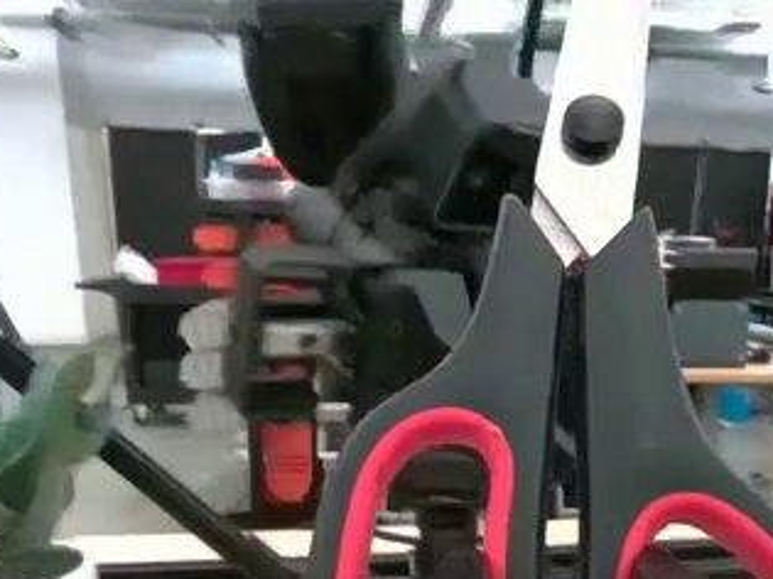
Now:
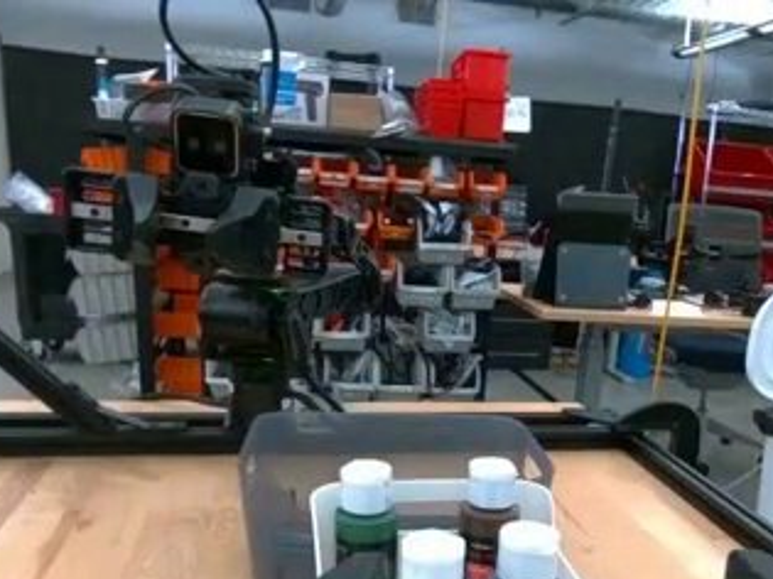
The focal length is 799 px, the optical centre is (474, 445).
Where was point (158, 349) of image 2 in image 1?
[263, 419]
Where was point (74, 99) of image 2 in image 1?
[179, 175]
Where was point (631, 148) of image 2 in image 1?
[717, 186]
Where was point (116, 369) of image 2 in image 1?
[223, 436]
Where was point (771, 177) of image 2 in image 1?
out of view
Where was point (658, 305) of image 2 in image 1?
out of view
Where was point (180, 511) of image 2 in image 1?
out of view
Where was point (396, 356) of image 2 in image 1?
hidden
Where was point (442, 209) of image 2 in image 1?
hidden
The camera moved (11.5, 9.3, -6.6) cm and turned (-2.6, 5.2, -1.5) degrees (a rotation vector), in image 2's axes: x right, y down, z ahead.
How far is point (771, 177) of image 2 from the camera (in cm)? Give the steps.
Match in image 1: out of view, so can't triangulate
Depth by eye ~ 450.0 cm
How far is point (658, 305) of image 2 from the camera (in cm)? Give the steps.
Match in image 1: out of view, so can't triangulate
Depth by eye ~ 253.0 cm
